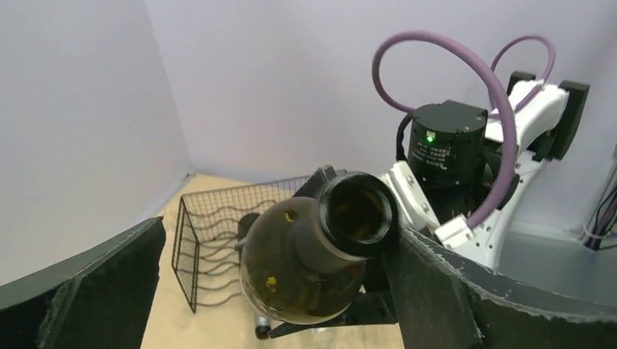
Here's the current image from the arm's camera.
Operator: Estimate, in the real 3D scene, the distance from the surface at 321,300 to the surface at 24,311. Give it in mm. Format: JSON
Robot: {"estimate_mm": 158}
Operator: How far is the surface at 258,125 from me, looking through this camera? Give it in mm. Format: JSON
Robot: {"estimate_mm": 982}
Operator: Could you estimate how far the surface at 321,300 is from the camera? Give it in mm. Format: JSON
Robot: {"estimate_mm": 208}
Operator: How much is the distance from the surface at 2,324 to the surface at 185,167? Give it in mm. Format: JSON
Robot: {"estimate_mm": 1105}
